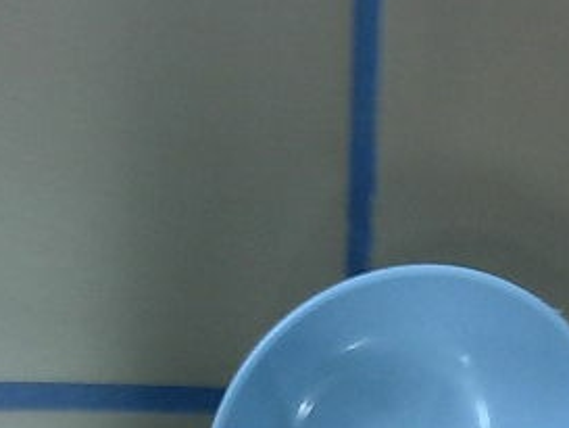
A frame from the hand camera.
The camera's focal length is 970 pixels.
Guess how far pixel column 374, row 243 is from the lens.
About 346mm.
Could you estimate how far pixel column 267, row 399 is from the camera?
About 330mm.
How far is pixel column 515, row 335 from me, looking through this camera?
About 309mm.
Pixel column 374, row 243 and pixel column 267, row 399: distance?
About 67mm.
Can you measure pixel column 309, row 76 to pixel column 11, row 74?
About 102mm.
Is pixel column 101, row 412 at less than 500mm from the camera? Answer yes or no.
Yes.
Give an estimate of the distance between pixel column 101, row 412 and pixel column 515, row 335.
About 148mm.
